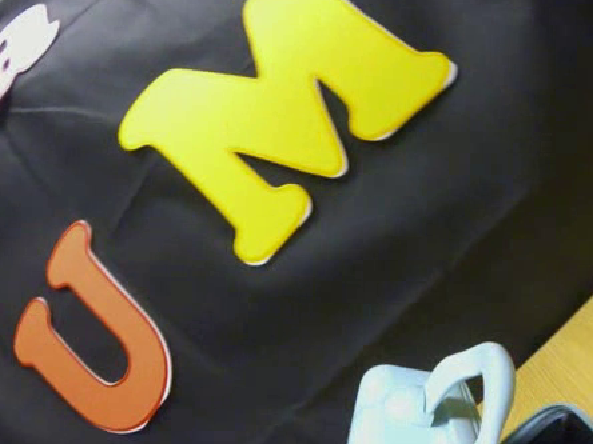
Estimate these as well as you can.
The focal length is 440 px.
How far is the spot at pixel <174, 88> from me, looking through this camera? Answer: 20.2 in.
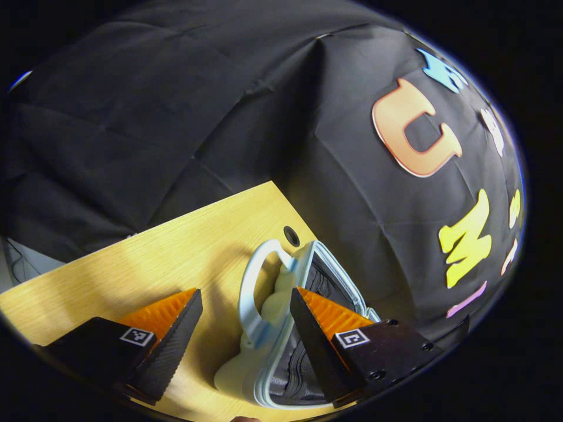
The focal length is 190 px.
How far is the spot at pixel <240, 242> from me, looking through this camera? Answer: 9.6 in.
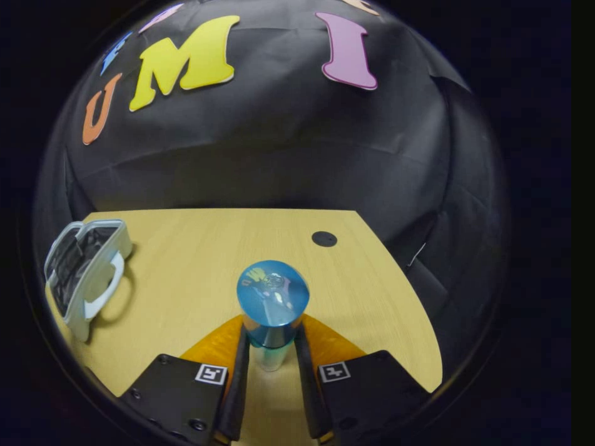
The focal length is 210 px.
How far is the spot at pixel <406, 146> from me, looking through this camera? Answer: 18.6 in.
